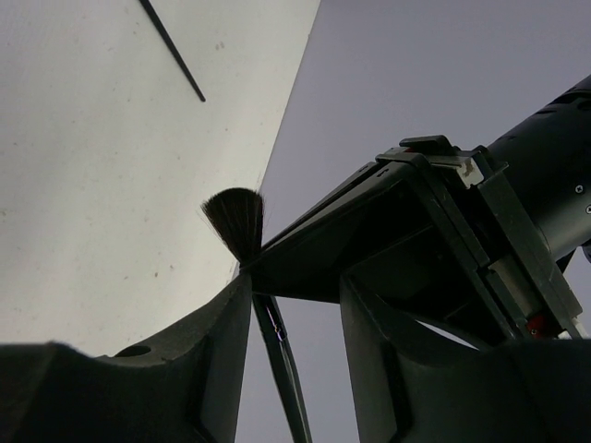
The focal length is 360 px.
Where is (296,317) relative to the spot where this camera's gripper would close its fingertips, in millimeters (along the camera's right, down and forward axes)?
(-3, 121, 416)

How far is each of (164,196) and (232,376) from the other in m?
0.31

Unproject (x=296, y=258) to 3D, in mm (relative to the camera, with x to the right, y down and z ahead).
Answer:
(-1, 14, 148)

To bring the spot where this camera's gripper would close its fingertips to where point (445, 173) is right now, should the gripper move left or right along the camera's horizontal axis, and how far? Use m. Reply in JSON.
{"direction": "right", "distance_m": 0.052}

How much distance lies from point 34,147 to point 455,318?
0.875ft

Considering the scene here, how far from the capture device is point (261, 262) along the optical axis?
150 mm

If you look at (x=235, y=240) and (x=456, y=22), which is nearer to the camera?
(x=235, y=240)

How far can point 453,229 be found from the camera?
0.432 feet

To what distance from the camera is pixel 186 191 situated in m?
0.41

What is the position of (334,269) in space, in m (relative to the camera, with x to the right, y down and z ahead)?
(0.014, 0.019, 0.148)

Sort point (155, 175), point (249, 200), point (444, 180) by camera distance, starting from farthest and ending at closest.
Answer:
point (155, 175)
point (249, 200)
point (444, 180)

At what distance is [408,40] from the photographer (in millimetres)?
632

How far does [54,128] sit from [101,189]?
0.06m

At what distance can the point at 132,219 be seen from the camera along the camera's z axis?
0.34 m

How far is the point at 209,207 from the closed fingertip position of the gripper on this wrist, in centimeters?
4.7

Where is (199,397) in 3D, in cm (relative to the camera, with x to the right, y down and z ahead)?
(-1.9, 3.3, 6.9)

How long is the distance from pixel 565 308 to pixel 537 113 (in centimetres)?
8.3

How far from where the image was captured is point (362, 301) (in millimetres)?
107

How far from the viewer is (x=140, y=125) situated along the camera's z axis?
31.9cm

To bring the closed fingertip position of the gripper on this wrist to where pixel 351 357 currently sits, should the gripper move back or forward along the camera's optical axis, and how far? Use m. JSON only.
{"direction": "back", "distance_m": 0.029}

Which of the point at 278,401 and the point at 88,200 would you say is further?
the point at 278,401

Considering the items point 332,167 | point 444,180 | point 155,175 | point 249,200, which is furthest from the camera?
point 332,167

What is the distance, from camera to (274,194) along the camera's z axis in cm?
61.1

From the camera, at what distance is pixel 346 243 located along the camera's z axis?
14.4cm

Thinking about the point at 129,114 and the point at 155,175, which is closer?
the point at 129,114

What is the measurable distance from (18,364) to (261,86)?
543 millimetres

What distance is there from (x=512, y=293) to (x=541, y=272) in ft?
0.04
